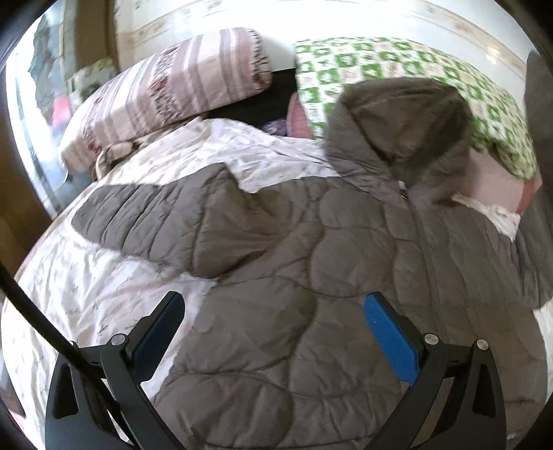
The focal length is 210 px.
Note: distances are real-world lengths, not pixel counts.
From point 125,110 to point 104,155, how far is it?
0.13 meters

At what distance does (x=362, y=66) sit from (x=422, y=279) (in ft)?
1.33

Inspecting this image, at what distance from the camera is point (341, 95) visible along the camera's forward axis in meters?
0.25

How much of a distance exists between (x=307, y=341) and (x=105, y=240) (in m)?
0.33

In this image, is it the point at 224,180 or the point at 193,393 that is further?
the point at 224,180

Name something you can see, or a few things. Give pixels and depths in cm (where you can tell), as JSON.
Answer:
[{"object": "gray jacket", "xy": [311, 277], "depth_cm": 20.8}, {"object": "bed", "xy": [86, 284]}]

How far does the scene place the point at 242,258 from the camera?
0.22 m

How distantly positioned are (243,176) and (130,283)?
27.5 centimetres

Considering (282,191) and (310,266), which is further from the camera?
(282,191)

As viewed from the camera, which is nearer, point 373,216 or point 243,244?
point 243,244

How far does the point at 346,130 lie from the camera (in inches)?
11.40

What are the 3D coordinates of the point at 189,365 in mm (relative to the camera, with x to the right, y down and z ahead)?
(-70, 110, 139)

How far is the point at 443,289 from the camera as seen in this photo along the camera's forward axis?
7.63 inches

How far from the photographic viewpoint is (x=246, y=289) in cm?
19.5

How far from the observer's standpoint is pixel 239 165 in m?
0.41

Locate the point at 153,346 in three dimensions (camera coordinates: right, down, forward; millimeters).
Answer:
(-51, 48, 68)

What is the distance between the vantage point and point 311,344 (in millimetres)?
156

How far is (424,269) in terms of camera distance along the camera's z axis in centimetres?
21.7
